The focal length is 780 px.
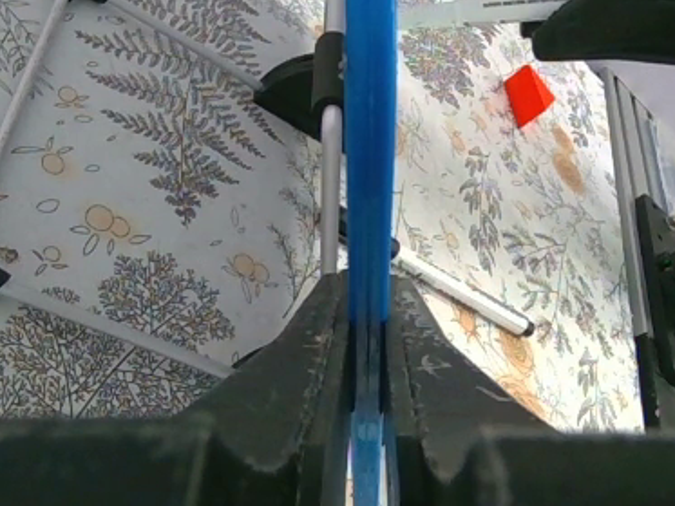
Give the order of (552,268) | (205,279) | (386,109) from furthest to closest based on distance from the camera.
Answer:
(552,268) → (205,279) → (386,109)

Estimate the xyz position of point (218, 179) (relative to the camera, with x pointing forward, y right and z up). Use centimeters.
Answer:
(31.9, -4.8, 3.0)

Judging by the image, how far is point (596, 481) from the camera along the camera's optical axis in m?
0.034

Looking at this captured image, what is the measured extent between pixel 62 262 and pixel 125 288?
0.073 feet

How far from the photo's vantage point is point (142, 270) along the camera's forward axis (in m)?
0.272

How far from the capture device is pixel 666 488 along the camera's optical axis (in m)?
0.034

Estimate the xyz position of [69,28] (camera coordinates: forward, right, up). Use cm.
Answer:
(30.4, -10.5, 8.9)

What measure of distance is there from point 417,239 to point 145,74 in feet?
0.516

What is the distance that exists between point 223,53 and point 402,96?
137mm

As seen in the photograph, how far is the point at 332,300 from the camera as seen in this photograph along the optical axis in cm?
12.5

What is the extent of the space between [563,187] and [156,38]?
33.9 centimetres

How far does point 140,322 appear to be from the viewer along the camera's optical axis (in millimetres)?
261

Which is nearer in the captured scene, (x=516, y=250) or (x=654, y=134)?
(x=516, y=250)

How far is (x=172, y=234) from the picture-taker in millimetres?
289

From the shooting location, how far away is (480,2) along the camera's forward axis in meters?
0.267

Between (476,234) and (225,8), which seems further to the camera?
(476,234)

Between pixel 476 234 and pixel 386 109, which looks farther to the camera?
pixel 476 234

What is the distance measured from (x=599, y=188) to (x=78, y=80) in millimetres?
443

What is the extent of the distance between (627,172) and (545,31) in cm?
44.2

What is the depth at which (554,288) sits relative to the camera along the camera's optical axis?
1.546 feet

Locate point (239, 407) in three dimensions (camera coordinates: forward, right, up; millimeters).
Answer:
(85, -10, -16)

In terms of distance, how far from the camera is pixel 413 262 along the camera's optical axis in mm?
373

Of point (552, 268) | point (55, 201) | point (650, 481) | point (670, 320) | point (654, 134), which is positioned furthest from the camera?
point (654, 134)
